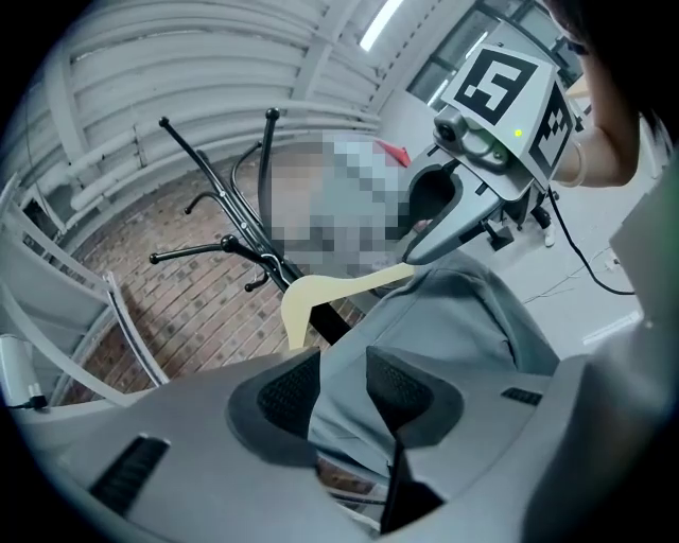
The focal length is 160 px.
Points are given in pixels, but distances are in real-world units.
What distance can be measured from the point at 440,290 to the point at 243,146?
1610mm

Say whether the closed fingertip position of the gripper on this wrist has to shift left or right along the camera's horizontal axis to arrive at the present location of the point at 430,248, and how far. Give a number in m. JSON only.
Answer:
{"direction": "right", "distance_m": 0.069}

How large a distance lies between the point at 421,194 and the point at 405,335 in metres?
0.18

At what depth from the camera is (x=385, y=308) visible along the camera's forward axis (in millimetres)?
222

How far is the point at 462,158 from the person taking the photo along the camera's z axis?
99mm

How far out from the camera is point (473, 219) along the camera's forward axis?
9.8 cm

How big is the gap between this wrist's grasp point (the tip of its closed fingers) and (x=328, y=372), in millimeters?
140

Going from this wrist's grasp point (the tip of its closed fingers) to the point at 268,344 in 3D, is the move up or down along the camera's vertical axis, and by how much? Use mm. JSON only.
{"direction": "down", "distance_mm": 273}

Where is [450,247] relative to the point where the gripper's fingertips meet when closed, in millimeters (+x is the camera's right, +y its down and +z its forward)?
(84, -72, 10)

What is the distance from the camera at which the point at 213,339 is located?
532mm

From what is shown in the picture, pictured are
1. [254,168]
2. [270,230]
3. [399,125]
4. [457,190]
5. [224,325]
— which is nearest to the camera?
[457,190]

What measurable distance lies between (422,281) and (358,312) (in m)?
0.69

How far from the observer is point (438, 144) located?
117mm

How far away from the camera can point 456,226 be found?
10.8cm

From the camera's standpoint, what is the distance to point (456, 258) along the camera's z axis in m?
0.22

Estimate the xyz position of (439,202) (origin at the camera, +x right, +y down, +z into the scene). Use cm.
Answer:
(10.7, -7.4, 15.2)

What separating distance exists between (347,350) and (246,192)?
3.753ft

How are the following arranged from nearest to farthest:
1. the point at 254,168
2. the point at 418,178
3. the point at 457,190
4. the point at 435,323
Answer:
the point at 457,190, the point at 418,178, the point at 435,323, the point at 254,168

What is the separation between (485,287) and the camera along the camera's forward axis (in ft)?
0.61

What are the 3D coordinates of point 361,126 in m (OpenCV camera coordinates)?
(0.317, -2.299, 2.052)

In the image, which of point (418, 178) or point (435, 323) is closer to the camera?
point (418, 178)

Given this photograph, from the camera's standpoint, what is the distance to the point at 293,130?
4.147ft

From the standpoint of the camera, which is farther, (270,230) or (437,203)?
(270,230)

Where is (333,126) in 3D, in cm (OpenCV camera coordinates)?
(-9.8, -182.3, 163.4)

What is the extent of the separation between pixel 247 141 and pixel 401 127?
2.82 metres

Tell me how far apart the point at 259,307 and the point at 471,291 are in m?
0.76

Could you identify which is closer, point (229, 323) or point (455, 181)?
point (455, 181)
